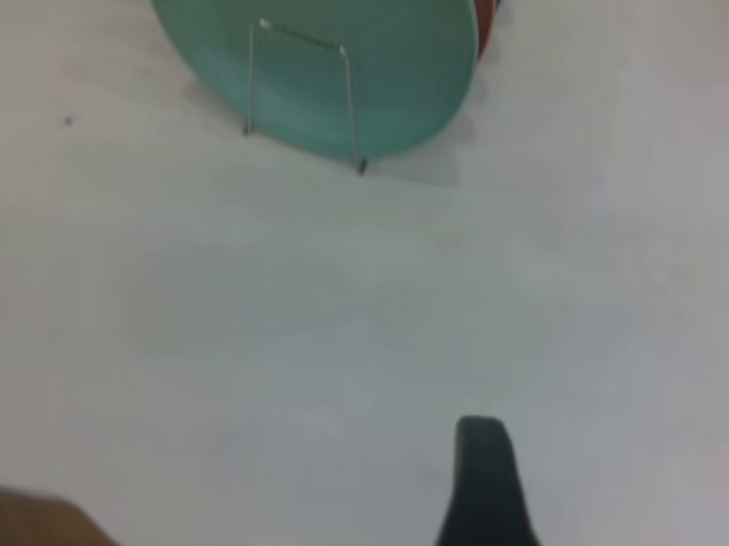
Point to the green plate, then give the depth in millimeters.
(328,59), 488mm

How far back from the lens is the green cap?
I don't see the green cap anywhere in the frame.

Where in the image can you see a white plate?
I don't see the white plate anywhere in the frame.

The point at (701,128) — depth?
544mm

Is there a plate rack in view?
Yes

